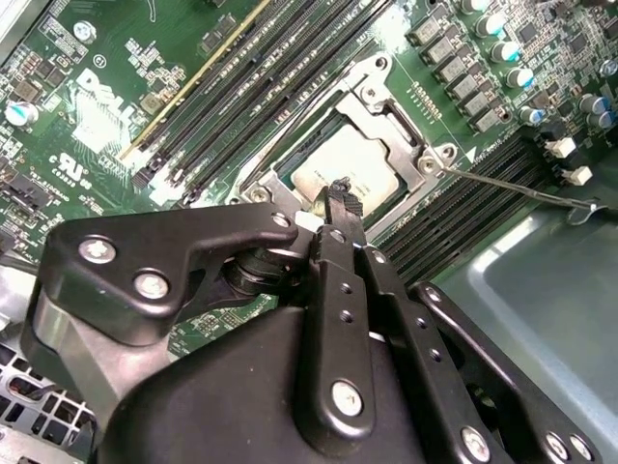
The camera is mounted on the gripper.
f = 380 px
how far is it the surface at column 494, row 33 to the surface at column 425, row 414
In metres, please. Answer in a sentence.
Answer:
The distance separating the surface at column 494, row 33 and the surface at column 425, row 414 is roughly 0.161 metres.
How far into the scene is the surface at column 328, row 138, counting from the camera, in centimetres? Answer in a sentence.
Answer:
The surface at column 328, row 138 has a depth from the camera of 17.5 centimetres.
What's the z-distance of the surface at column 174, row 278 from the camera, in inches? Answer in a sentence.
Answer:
The z-distance from the camera to the surface at column 174, row 278 is 2.9 inches.
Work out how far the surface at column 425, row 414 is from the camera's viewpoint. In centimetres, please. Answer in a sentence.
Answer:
In this image, the depth of the surface at column 425, row 414 is roughly 7.4 centimetres.
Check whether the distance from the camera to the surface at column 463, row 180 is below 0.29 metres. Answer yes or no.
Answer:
Yes.
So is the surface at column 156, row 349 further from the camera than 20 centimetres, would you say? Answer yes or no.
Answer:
No.
